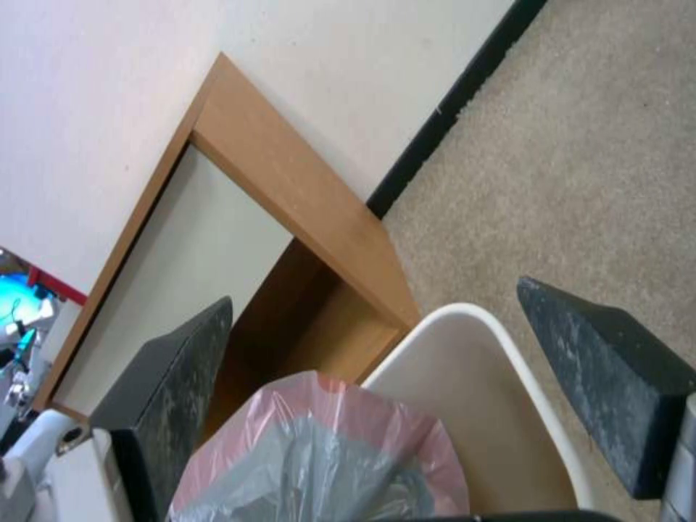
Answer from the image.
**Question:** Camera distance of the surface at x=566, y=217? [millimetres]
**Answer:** 508 millimetres.

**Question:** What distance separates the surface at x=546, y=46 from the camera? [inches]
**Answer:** 26.6 inches.

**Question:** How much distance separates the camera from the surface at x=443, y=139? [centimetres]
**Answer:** 79.7 centimetres.

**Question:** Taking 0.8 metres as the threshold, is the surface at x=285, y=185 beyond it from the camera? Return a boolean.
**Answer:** False

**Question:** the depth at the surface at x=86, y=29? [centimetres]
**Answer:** 59.2 centimetres.

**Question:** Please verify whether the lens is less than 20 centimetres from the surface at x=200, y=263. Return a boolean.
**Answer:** False

